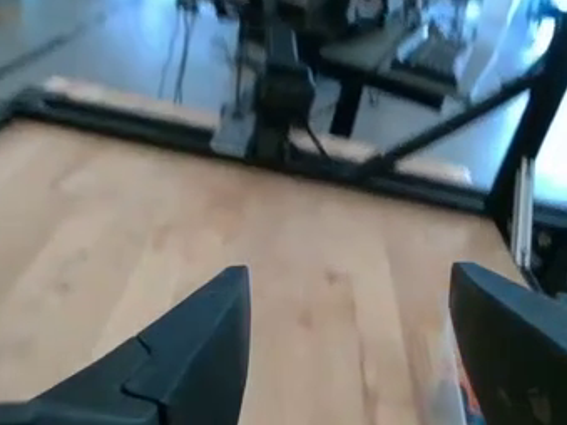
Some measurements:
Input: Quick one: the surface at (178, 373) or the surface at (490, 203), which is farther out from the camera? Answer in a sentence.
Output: Between the surface at (490, 203) and the surface at (178, 373), the greater distance from the camera belongs to the surface at (490, 203).
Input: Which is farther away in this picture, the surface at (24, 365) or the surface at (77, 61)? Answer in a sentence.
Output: Between the surface at (24, 365) and the surface at (77, 61), the object deeper in the scene is the surface at (77, 61).
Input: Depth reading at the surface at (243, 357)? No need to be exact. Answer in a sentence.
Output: The camera sees the surface at (243, 357) at a depth of 10 centimetres.
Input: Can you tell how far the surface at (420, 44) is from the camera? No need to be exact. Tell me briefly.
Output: The surface at (420, 44) sits 130 centimetres from the camera.
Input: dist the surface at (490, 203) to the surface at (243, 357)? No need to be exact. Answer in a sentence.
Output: The real-world distance between the surface at (490, 203) and the surface at (243, 357) is approximately 78 centimetres.
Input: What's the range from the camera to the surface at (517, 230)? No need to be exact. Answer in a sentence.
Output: The z-distance from the camera to the surface at (517, 230) is 74 centimetres.
